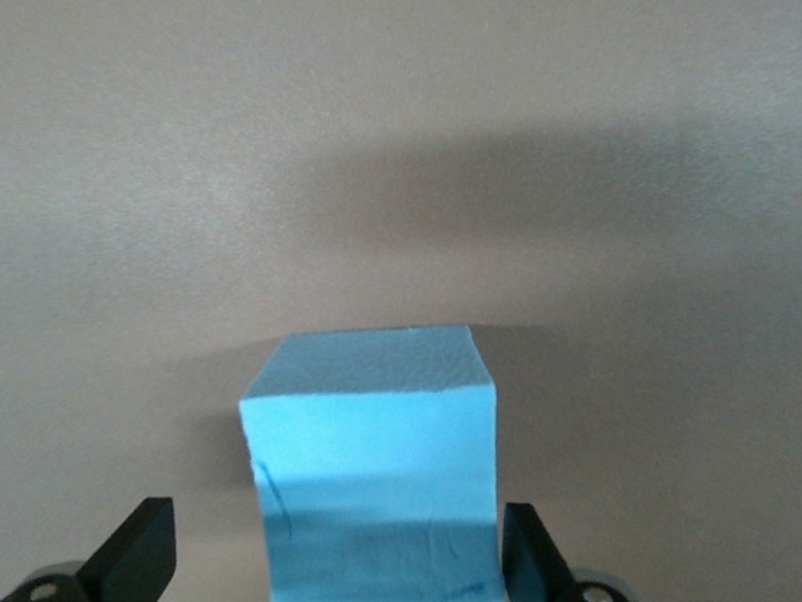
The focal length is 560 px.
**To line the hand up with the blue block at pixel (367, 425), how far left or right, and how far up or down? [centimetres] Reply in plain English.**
Needs 0.9 cm to the right and 4.3 cm up to point at the blue block.

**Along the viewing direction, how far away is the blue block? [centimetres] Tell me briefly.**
The depth is 12.3 cm.

